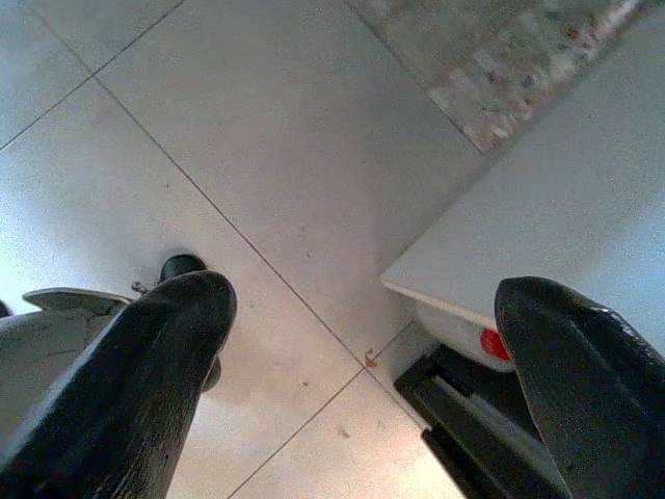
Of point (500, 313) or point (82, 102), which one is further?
point (82, 102)

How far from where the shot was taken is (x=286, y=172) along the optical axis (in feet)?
2.104

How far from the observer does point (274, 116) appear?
0.637 meters

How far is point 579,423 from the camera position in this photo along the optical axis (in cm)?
7.2

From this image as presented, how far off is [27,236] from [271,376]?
403mm

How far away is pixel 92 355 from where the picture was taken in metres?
0.064

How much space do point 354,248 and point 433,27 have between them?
379 millimetres

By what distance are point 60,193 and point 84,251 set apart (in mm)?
87

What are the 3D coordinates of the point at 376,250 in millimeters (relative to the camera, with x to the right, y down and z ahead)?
(69, 10, 665)

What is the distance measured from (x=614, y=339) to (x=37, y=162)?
710mm

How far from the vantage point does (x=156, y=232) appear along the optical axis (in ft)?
2.007

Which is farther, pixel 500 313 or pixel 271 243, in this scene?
pixel 271 243

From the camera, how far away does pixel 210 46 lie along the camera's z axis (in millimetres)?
621

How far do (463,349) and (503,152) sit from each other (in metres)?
0.342

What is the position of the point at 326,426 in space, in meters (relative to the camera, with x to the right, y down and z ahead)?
(-0.010, 0.286, 0.657)

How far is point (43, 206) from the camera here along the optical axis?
59.1cm

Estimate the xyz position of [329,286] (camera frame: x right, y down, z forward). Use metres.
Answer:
(-0.005, 0.066, 0.655)

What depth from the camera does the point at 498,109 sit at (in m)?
0.691

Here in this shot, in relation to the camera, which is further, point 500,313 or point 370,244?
point 370,244

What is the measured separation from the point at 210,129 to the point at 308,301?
0.977ft

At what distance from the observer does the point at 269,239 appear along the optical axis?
2.099 feet
